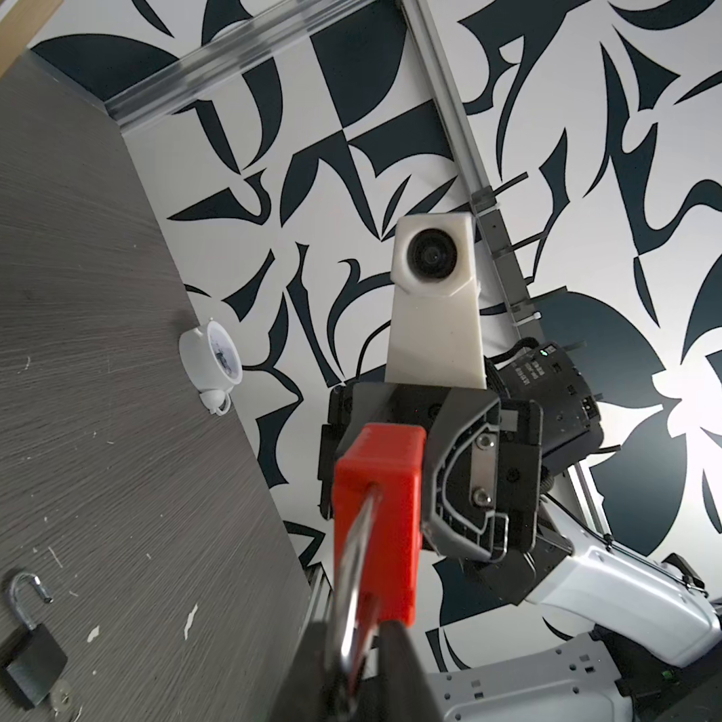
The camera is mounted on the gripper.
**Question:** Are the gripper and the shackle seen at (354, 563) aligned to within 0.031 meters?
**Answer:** yes

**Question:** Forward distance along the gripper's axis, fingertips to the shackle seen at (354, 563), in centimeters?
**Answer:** I'd say 0.6 centimeters.

